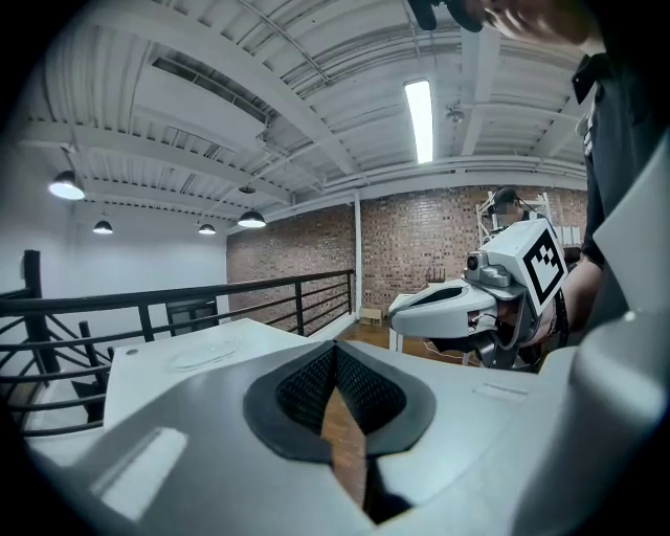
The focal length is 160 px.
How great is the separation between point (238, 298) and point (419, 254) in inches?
239.98

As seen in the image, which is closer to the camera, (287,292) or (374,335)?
(374,335)

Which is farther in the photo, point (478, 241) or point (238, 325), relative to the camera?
point (478, 241)

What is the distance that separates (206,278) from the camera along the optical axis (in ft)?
15.85

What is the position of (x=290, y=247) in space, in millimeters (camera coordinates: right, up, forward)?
(-1187, 486, 4152)

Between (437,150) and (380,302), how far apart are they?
300.5 cm

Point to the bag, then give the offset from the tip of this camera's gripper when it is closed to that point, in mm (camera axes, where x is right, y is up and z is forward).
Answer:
[204,360], offset (-514, -317, 348)

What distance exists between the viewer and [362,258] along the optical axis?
318.0 cm

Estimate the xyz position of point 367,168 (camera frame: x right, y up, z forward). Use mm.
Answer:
(683, 2014, 2929)

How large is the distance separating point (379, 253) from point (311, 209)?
2.02 m

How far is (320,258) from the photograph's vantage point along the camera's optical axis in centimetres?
368.5

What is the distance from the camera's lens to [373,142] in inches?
85.94

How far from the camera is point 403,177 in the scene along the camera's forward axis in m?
2.69

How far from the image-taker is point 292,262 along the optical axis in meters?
4.11

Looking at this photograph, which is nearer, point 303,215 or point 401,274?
point 401,274

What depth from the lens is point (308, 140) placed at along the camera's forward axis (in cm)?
208.6

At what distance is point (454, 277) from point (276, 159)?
3.71 m

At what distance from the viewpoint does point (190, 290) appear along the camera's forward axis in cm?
83.3
